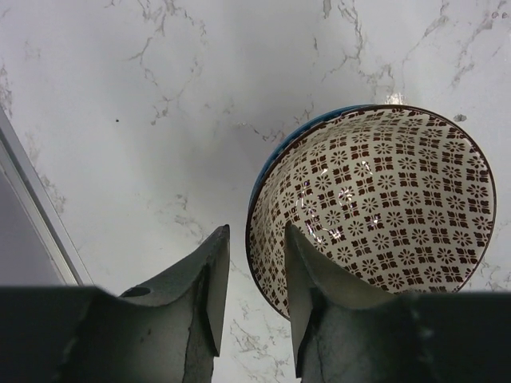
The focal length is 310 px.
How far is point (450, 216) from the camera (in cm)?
16.0
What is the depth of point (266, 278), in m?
0.148
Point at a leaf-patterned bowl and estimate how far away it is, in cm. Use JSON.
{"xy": [387, 187], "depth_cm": 18.4}
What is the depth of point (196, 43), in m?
0.190
